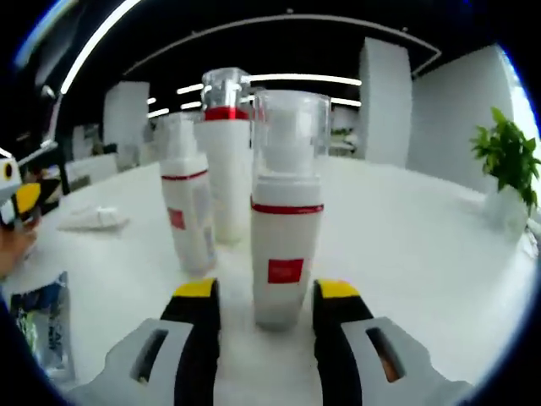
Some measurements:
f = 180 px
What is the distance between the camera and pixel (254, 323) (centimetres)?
The camera is 9.7 centimetres from pixel (254, 323).
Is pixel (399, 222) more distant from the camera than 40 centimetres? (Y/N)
N
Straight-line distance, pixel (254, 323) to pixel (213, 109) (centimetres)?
Approximately 16.5 centimetres.
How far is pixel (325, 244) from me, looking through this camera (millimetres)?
Around 179 millimetres.
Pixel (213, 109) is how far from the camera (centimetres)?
Looks like 13.3 centimetres.
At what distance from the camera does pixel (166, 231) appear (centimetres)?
18.9 centimetres, roughly.
